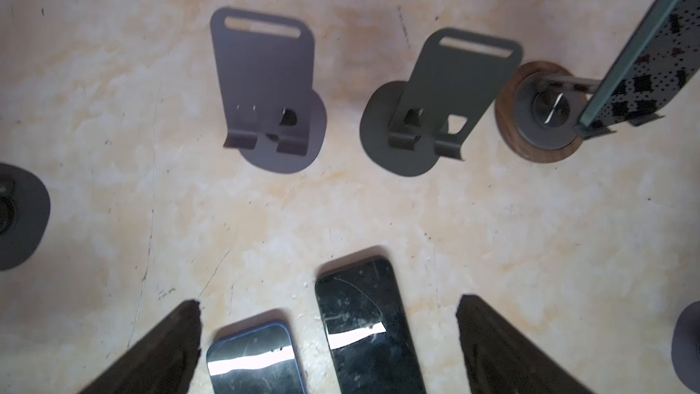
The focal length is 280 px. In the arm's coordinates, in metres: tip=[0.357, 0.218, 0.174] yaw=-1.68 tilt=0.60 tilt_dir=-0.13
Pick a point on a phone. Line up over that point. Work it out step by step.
Phone: at (379, 376)
Spot straight below the gripper: (324, 246)
Offset right in the image ≈ 0.047 m
Offset up in the image ≈ -0.102 m
Image right, in the arm's axes = (cos(yaw), sin(yaw)) = (cos(-1.68), sin(-1.68)) = (-0.109, -0.994)
Image up, in the arm's axes = (-sin(yaw), cos(yaw)) = (0.994, -0.109)
Move = offset right × image right + offset up × image up = 0.047 × (-0.109, -0.994) + (-0.102) × (0.994, -0.109) = (-0.107, -0.036) m
New position = tip + move = (0.357, 0.218) + (-0.107, -0.036) = (0.250, 0.182) m
Length of the move = √((-0.107)² + (-0.036)²) = 0.113 m
Lined up already (within 0.02 m)? 0.113 ≥ 0.02, so no
